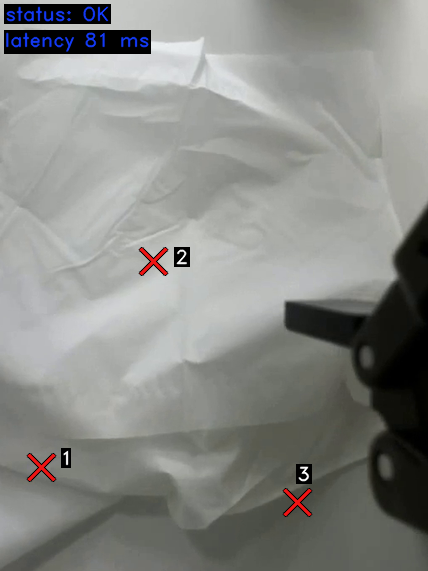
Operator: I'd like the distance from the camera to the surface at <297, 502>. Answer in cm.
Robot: The surface at <297, 502> has a depth from the camera of 30.5 cm.
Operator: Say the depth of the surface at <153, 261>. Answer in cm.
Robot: The surface at <153, 261> is at a depth of 27.7 cm.
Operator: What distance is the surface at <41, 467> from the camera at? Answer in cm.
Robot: The camera is separated from the surface at <41, 467> by 28.7 cm.
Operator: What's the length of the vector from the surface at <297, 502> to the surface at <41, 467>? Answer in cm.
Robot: As the crow flies, the surface at <297, 502> to the surface at <41, 467> is 12.1 cm.
